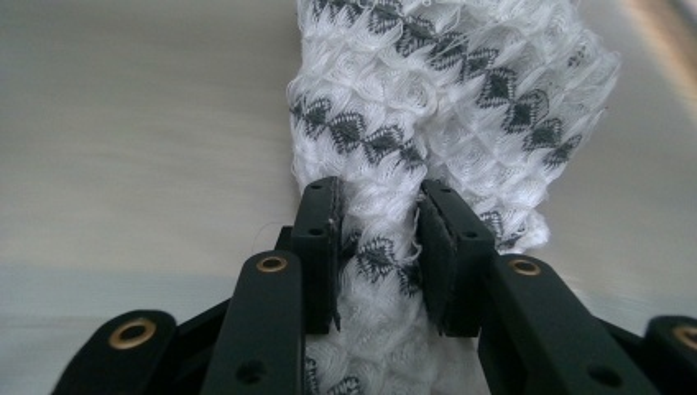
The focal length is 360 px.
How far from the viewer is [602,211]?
0.13 m

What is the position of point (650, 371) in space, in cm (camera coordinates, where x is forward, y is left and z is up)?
(5.7, -4.9, -2.8)

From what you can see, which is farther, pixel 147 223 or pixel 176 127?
pixel 176 127

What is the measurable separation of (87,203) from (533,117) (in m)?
0.14

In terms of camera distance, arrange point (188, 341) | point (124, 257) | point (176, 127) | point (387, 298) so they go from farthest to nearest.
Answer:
point (176, 127)
point (124, 257)
point (387, 298)
point (188, 341)

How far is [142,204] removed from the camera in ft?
0.37

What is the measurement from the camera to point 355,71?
3.72 inches

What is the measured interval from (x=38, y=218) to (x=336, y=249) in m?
0.10

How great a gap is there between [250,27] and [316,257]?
0.14m

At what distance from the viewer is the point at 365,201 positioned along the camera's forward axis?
0.297ft

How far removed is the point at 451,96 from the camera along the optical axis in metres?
0.10

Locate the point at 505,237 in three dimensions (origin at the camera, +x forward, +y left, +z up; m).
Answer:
(0.095, -0.042, -0.011)

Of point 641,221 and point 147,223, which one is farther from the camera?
point 641,221

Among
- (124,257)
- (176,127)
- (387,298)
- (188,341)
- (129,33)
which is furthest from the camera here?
(129,33)

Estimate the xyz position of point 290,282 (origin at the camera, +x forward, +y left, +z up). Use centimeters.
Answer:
(6.5, 1.0, -1.5)

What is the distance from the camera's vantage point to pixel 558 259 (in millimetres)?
119

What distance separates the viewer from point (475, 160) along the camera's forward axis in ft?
0.32

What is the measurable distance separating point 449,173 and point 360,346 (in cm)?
5.1

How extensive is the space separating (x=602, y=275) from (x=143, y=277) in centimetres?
14.5

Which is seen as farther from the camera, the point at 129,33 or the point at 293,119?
the point at 129,33

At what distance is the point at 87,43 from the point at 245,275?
14.6 cm

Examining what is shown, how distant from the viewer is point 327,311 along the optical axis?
7.6cm

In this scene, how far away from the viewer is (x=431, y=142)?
0.10 m
